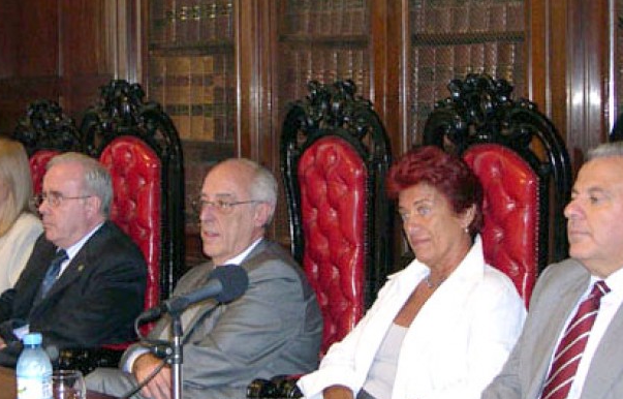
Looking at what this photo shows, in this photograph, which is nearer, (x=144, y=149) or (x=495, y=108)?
(x=495, y=108)

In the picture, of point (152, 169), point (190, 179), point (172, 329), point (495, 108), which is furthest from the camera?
point (190, 179)

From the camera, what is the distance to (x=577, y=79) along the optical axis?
4.33 m

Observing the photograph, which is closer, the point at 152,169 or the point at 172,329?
the point at 172,329

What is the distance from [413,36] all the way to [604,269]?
1988 millimetres

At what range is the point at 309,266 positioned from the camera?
14.0ft

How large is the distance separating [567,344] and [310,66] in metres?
2.41

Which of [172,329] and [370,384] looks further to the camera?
[370,384]

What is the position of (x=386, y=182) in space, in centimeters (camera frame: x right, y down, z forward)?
(21, -5, 373)

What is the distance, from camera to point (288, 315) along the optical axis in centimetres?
394

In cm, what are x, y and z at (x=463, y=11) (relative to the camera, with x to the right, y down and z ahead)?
(52, -64, 466)

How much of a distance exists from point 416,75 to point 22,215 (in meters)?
1.62

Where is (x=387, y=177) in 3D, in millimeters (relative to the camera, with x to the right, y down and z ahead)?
(208, -60, 3698)

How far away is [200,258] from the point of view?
221 inches

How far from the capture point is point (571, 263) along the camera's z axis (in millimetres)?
3188

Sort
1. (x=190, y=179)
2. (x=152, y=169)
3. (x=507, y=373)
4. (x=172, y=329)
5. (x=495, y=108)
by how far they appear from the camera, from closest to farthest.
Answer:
1. (x=172, y=329)
2. (x=507, y=373)
3. (x=495, y=108)
4. (x=152, y=169)
5. (x=190, y=179)

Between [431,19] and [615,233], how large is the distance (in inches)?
77.4

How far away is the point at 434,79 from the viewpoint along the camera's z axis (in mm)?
4799

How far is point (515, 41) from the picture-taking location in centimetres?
453

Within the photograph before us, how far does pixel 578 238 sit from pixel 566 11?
1499mm

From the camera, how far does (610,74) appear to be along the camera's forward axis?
4.28 metres

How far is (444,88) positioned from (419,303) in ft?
4.36

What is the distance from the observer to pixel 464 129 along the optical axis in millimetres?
3838
